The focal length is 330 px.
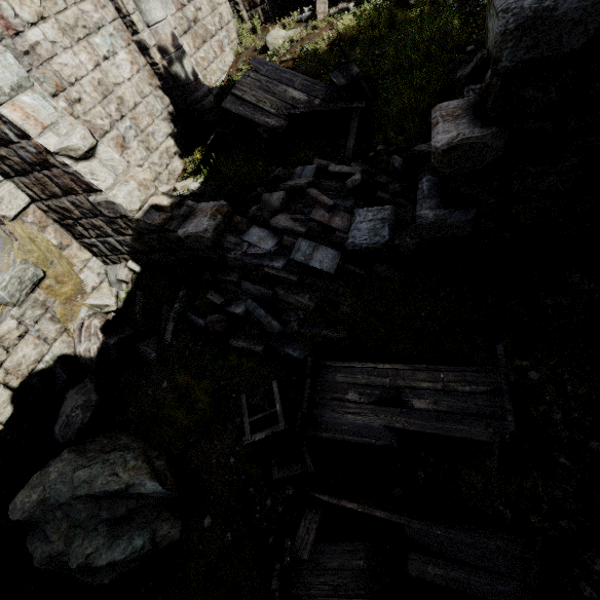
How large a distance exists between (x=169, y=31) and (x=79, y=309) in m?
6.90

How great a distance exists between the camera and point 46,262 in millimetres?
6153

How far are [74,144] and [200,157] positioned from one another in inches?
178

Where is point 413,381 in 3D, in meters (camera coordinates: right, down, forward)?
(1.33, 0.94, 3.84)

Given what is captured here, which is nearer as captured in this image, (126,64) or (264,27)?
(126,64)

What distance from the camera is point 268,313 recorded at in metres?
5.10

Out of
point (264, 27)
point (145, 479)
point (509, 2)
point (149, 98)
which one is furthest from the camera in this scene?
point (264, 27)

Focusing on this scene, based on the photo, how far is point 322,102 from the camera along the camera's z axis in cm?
728

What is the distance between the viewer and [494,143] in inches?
118

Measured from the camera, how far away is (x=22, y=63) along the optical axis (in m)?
5.69

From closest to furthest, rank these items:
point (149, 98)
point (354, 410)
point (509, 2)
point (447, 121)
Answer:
point (509, 2) → point (447, 121) → point (354, 410) → point (149, 98)

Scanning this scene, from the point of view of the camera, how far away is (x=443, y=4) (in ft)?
24.1

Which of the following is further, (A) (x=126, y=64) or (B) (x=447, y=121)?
(A) (x=126, y=64)

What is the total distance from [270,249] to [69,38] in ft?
19.7

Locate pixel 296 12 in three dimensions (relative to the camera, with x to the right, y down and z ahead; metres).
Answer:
(-0.10, -9.55, 10.60)

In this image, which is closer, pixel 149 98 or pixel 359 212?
pixel 359 212

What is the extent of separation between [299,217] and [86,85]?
5.47 m

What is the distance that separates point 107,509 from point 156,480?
0.87 metres

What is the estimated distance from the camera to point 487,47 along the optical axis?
2810mm

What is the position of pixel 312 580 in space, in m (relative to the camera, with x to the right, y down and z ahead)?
(0.14, 2.83, 3.41)

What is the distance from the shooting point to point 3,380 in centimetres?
567

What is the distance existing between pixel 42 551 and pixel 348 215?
21.4 feet

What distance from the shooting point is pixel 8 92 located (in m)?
4.42
